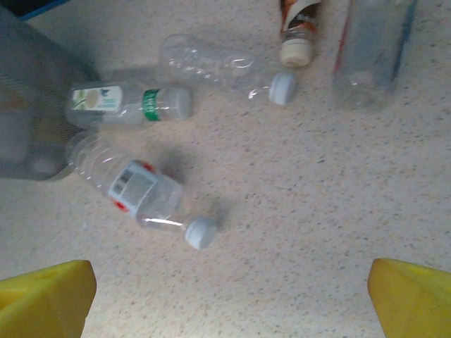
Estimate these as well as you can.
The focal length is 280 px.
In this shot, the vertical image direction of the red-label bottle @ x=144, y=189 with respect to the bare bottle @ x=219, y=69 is down.
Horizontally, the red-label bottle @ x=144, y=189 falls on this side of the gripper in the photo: left
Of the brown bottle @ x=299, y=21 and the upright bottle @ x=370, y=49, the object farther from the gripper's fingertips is the brown bottle.
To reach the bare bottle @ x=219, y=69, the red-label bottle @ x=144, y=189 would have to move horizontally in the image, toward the right.
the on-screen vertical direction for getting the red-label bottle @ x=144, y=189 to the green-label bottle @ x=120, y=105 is up
